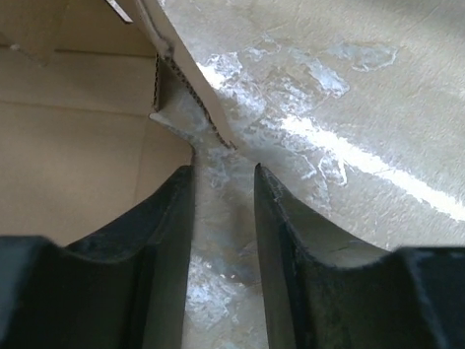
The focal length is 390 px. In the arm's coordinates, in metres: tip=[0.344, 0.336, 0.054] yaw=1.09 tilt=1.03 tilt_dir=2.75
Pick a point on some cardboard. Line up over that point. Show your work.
Cardboard: pixel (39, 143)
Where the gripper would land: (235, 175)
Offset right in the picture ≈ -0.102 m
Offset up in the picture ≈ 0.017 m
Picture right, in the arm's axes = (cos(yaw), sin(yaw)) = (cos(1.09), sin(1.09)) = (0.462, 0.887)
Picture up, in the arm's axes = (-sin(yaw), cos(yaw)) = (-0.887, 0.462)
Move = offset right · picture right + offset up · picture up = -0.102 · (0.462, 0.887) + 0.017 · (-0.887, 0.462) = (-0.062, -0.083) m
New position = tip + move = (0.344, 0.336) + (-0.062, -0.083) = (0.282, 0.253) m
Length of the move = √((-0.062)² + (-0.083)²) = 0.104 m
Lined up already (within 0.02 m)? 0.104 ≥ 0.02, so no
